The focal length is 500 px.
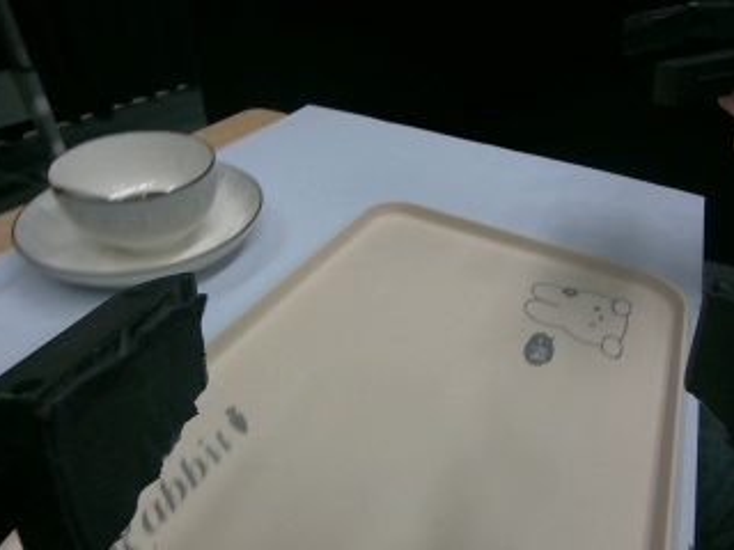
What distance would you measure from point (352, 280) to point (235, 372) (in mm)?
114

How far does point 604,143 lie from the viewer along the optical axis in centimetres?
93.2

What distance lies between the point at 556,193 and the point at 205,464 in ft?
1.339

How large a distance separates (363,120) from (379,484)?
506mm

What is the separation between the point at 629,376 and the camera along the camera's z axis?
0.303 meters

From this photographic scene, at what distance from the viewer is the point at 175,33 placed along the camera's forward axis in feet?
7.998

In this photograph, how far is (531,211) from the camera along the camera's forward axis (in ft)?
1.531

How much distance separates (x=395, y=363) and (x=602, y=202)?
0.306 m

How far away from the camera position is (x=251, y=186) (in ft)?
1.426

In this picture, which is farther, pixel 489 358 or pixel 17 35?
pixel 17 35

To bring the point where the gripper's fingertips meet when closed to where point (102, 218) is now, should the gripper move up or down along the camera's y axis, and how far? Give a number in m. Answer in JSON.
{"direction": "up", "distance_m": 0.044}

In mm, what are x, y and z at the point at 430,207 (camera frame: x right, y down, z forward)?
(57, -61, 443)

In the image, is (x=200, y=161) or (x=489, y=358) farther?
(x=200, y=161)

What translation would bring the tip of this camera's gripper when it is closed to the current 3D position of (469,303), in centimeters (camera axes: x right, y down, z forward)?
(5.7, 1.4, 24.6)

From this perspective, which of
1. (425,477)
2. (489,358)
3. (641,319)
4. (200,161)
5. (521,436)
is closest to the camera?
(425,477)

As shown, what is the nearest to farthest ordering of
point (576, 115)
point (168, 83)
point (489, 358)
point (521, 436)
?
point (521, 436) → point (489, 358) → point (576, 115) → point (168, 83)

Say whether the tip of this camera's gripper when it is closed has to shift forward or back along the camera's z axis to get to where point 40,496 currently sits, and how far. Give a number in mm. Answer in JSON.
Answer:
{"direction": "back", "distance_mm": 52}

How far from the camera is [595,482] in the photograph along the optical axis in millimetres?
247

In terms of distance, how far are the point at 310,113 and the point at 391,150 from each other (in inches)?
6.18

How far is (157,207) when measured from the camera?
0.343 m

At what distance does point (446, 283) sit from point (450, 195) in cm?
14.3

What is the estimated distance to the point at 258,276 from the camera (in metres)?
0.386

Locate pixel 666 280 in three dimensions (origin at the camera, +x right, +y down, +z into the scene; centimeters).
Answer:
(23.0, 0.4, 36.6)

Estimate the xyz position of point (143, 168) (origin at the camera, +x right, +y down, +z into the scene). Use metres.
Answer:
(-0.181, -0.087, 0.414)

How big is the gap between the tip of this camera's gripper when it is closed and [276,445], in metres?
0.184

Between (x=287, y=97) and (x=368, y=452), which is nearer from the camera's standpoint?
(x=368, y=452)

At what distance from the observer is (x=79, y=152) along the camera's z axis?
1.279ft
